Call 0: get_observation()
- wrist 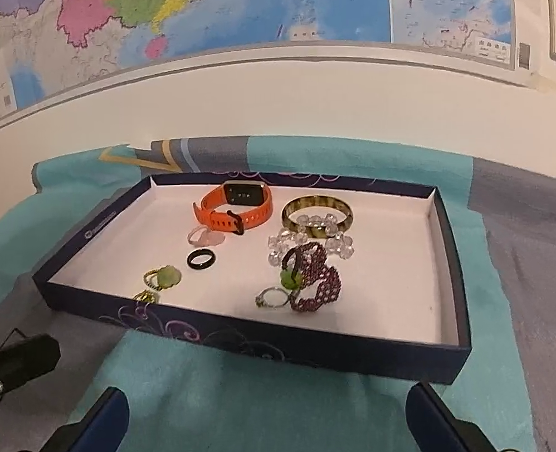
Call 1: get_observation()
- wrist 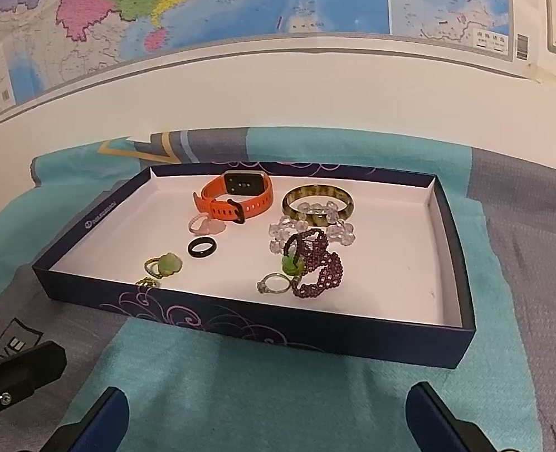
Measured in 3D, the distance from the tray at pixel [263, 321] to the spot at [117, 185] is 0.330 m.
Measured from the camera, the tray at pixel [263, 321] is 0.169 m away.
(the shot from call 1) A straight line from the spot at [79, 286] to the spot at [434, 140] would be 0.365 m long.
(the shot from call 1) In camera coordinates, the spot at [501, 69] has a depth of 0.282 m.
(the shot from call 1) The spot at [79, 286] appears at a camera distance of 0.203 m.
